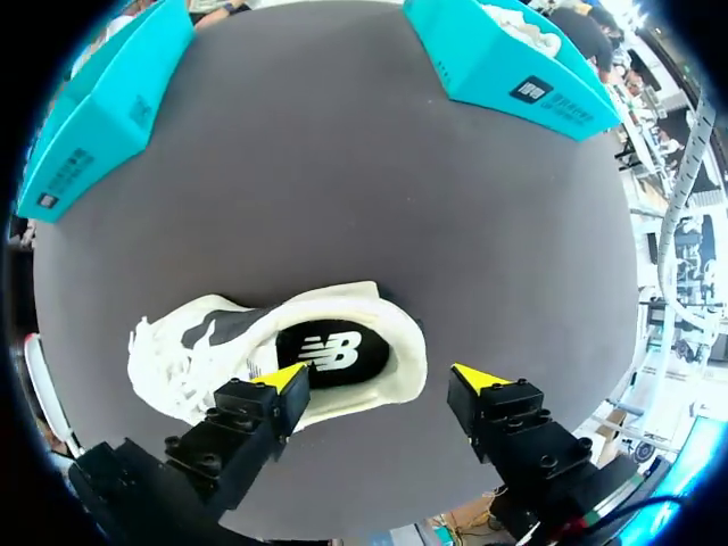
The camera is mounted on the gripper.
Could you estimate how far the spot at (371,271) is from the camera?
Relative to the camera, the spot at (371,271) sits at a depth of 22.6 centimeters.
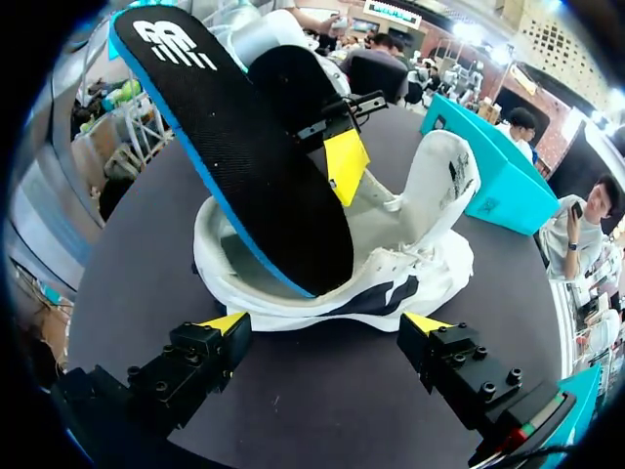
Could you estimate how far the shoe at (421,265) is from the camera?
Relative to the camera, the shoe at (421,265) sits at a depth of 15.1 centimeters.
